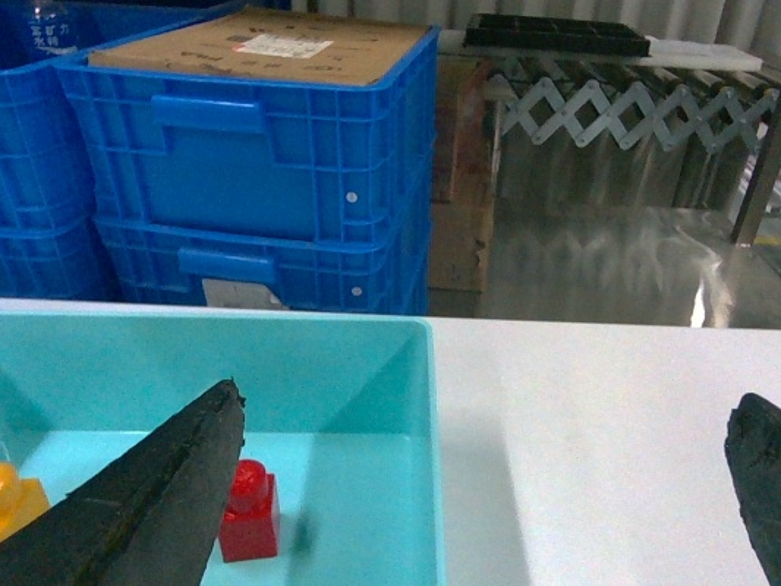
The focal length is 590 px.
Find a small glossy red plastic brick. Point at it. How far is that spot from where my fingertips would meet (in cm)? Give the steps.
Where the fingertips would meet: at (482, 406), depth ≈ 10.1 cm
Small glossy red plastic brick: at (249, 535), depth ≈ 33.3 cm
Ahead = object depth - fingertip depth = 33.3 - 10.1 = 23.2 cm
Right of the fingertips ≈ -11.1 cm
Down from the fingertips ≈ 12.5 cm
Total distance = √(ahead² + right² + down²) = √(23.2² + (-11.1)² + 12.5²) = 28.6 cm
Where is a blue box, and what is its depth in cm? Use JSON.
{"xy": [356, 397], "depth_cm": 41.2}
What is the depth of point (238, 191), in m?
0.58
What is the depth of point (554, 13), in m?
1.92
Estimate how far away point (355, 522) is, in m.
0.37
